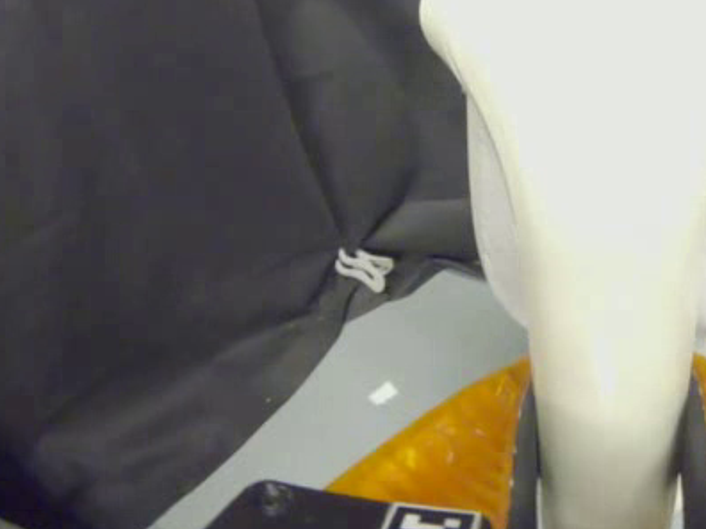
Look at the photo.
Input: Assess if point <441, 487> is at a larger distance from the camera than the pale grey floor @ <391, 374>.
Options: Yes | No
Output: No
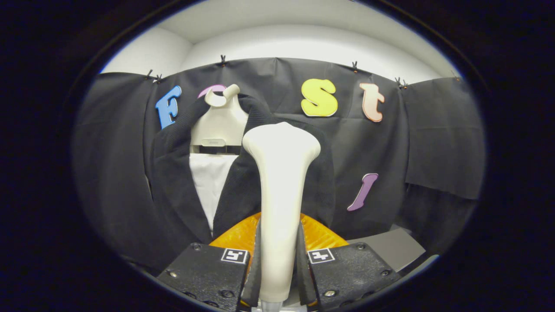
Input: Assess if the cream garment steamer @ <279, 190> is at a larger distance from the camera than point <316, 87>.
Options: No | Yes
Output: No
